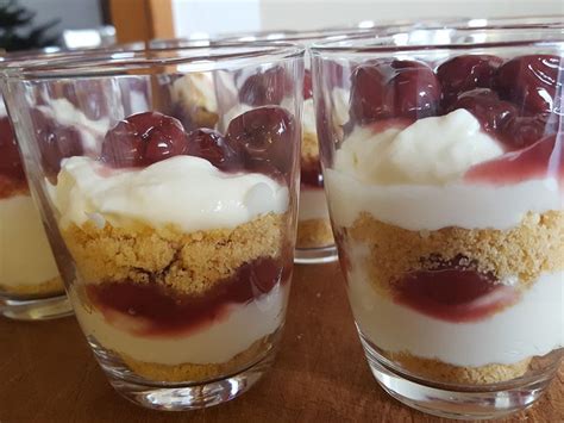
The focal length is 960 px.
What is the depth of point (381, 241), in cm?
25.1
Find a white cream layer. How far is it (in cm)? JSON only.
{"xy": [164, 194], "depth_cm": 24.7}
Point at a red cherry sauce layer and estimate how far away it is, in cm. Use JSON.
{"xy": [183, 306], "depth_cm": 25.6}
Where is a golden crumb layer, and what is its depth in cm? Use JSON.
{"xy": [170, 252], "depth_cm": 25.0}
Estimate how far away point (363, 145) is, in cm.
25.2
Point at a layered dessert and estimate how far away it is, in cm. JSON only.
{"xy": [182, 242], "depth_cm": 25.0}
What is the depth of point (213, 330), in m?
0.263
